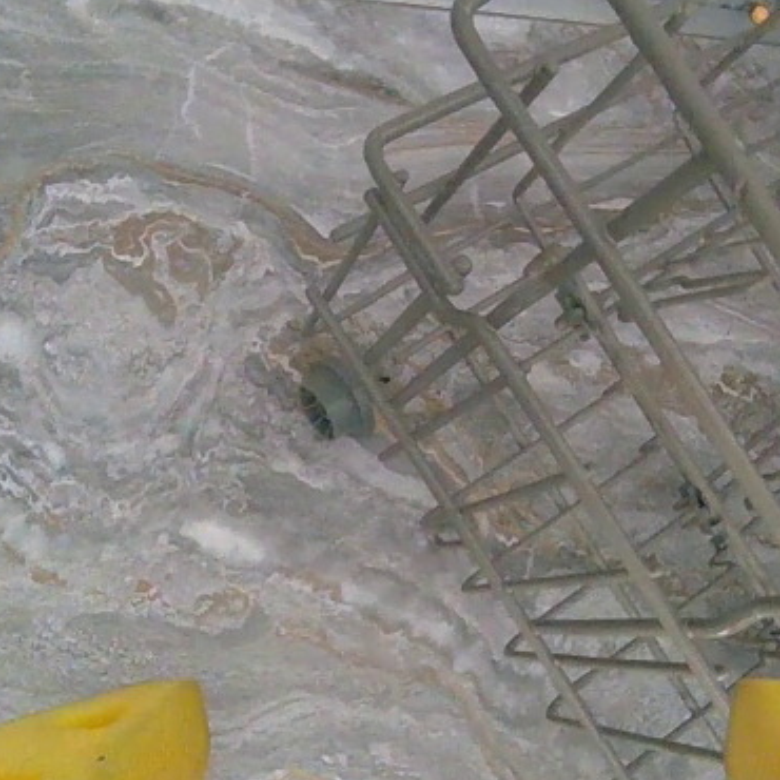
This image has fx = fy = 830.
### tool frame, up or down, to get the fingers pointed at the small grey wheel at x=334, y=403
down

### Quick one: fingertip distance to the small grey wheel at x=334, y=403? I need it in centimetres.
23.8

